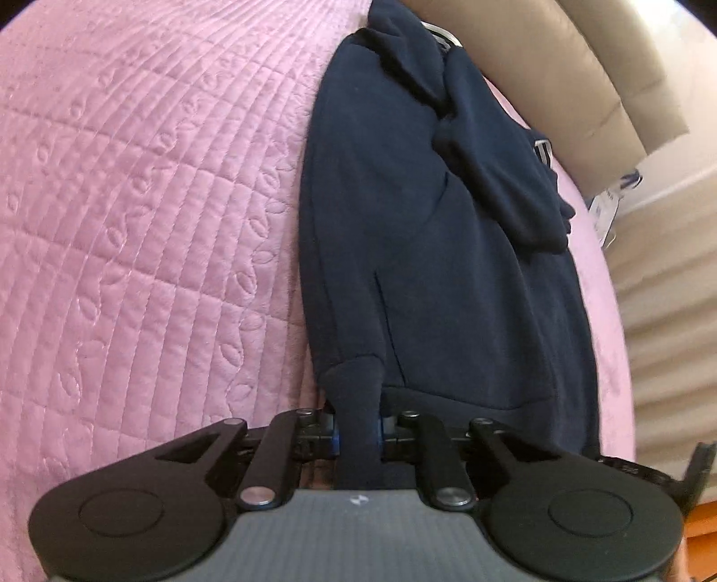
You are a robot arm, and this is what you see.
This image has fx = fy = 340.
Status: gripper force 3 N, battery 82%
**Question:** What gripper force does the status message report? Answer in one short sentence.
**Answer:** The gripper force is 3 N.

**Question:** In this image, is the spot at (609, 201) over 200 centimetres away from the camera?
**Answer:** no

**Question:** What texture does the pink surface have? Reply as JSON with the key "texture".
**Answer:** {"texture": "quilted"}

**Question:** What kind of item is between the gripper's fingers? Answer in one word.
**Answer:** Garment

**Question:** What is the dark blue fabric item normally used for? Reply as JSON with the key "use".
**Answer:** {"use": "wearing as clothing"}

